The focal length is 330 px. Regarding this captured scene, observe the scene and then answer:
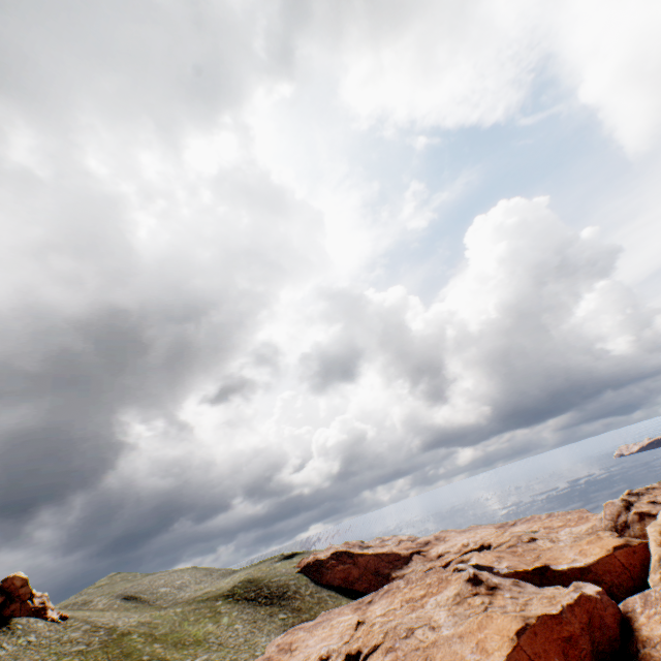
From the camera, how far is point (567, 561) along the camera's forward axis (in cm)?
5338

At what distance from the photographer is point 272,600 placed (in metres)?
63.1

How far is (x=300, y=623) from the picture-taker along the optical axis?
184 feet

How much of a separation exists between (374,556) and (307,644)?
2977 centimetres

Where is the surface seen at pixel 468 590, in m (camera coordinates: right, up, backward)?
(20.25, -38.14, -48.53)

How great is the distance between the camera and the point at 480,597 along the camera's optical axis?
4619 centimetres

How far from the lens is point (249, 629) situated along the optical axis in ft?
180

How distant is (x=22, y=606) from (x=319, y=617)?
51026 mm

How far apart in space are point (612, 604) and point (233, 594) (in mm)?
63186

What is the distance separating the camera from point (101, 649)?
50469 millimetres

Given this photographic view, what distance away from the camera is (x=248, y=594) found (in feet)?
216

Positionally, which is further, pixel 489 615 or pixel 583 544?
pixel 583 544

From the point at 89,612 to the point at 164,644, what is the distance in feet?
81.1

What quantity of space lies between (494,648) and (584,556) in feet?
106

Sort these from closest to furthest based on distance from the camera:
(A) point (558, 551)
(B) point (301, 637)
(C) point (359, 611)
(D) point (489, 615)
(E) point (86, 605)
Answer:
(D) point (489, 615) < (B) point (301, 637) < (C) point (359, 611) < (A) point (558, 551) < (E) point (86, 605)

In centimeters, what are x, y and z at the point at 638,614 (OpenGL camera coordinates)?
(3632, -3340, -3894)

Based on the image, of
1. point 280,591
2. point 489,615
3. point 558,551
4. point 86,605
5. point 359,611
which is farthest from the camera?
point 86,605

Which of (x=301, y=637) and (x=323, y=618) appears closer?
(x=301, y=637)

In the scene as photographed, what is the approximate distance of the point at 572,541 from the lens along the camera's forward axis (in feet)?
204

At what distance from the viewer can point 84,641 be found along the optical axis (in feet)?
171

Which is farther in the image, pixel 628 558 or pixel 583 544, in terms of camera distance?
pixel 583 544

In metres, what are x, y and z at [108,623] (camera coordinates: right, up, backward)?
(-38.65, -51.08, -57.66)

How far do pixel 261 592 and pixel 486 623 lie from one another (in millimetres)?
47041
